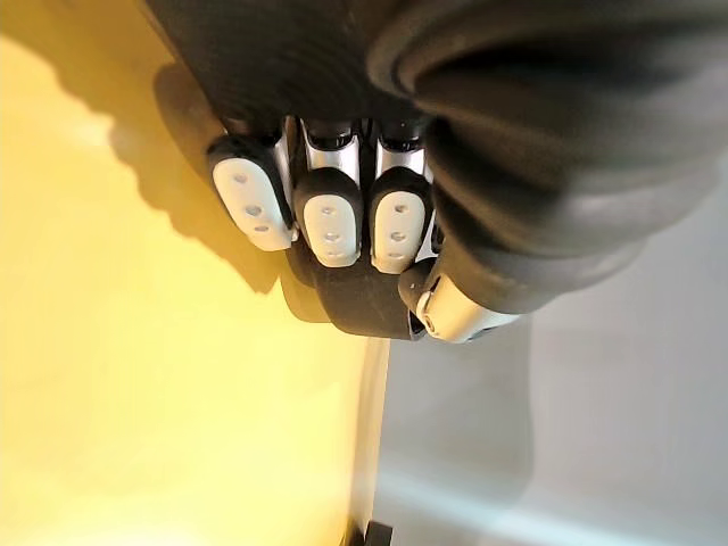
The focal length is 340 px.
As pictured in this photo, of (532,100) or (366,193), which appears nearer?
(532,100)

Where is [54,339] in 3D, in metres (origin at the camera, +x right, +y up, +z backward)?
(-0.064, -0.011, -0.069)

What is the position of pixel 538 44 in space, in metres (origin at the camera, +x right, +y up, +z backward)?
(0.020, 0.029, -0.042)

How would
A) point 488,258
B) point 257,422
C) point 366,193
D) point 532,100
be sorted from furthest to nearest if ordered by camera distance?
point 257,422 → point 366,193 → point 488,258 → point 532,100

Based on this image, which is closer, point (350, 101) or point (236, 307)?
point (350, 101)

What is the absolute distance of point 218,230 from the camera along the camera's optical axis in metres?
0.114

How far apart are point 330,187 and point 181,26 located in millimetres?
51

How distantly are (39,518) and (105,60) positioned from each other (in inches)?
3.77

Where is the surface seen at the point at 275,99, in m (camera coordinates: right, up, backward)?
(-0.020, 0.038, -0.071)

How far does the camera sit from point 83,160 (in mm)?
71

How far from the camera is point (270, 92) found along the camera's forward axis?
69 millimetres

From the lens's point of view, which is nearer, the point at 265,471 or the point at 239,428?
the point at 239,428

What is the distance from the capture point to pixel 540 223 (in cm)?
5.5

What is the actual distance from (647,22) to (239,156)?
0.268ft

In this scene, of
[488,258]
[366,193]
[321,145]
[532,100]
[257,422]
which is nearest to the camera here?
[532,100]

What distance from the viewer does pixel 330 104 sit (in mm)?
71

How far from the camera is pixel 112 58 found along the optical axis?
0.244 feet

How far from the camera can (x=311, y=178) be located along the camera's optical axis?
0.329 ft

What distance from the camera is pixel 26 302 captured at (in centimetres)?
6.4

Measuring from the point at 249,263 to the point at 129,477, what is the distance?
0.243 feet

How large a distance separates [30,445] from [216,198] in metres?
0.075

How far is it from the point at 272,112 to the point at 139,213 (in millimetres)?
42

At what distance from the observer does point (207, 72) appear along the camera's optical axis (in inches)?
2.58
